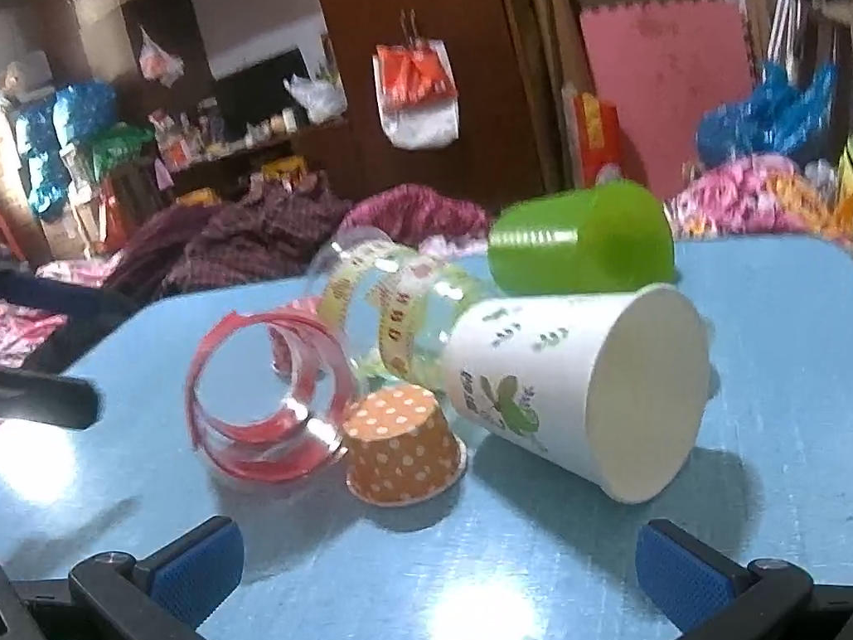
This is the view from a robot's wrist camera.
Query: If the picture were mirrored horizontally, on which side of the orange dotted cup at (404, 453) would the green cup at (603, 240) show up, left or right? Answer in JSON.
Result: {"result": "left"}
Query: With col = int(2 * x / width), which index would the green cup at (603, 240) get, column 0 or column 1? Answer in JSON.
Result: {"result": "column 1"}
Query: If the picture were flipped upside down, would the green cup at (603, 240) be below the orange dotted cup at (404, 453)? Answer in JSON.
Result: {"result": "yes"}
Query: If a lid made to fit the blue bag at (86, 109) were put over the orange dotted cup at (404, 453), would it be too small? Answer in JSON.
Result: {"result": "no"}
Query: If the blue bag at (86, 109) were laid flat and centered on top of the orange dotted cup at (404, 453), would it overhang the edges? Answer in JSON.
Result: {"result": "yes"}
